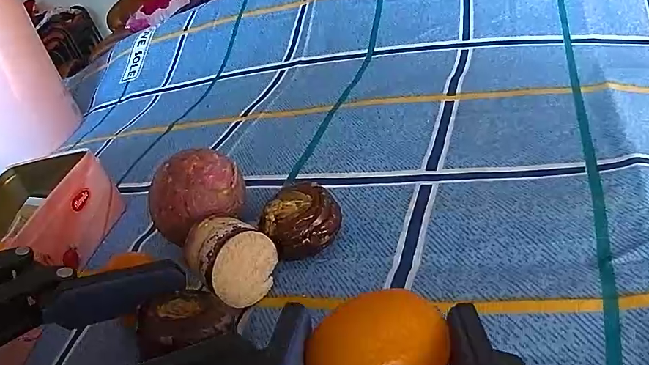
**Question:** Direction check: does moving the reddish round fruit seen at (196,185) to the small dark brown fruit seen at (302,218) mean going left or right in the image?
**Answer:** Right

**Question:** Would the small dark brown fruit seen at (302,218) be too wide to fit between fingers spread 20 millimetres apart?
**Answer:** Yes

